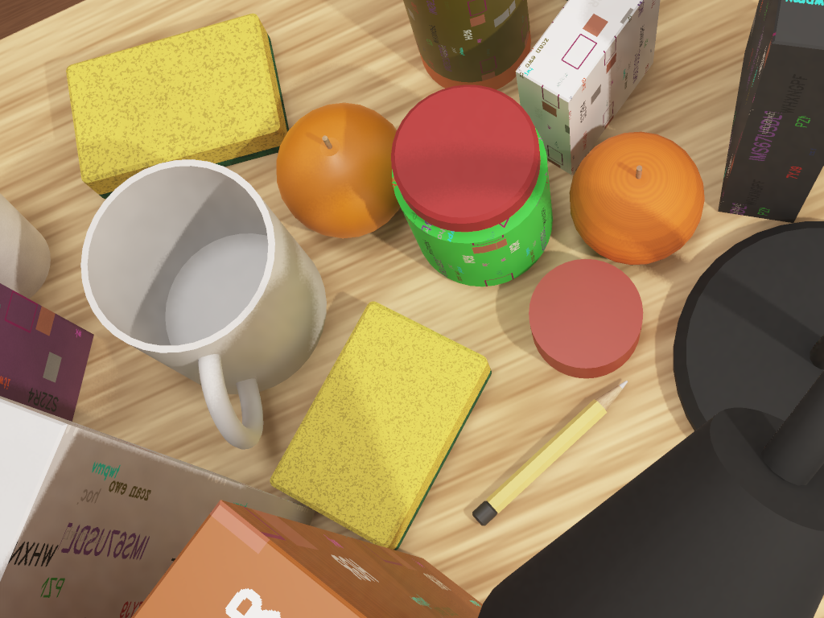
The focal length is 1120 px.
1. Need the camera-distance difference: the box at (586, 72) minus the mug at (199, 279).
-93 mm.
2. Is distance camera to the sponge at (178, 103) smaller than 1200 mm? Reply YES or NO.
YES.
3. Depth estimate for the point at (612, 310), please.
521 mm.
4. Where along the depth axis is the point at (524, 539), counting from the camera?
525 mm.
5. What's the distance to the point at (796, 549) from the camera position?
255 mm.
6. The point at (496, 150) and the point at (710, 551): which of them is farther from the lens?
The point at (496, 150).
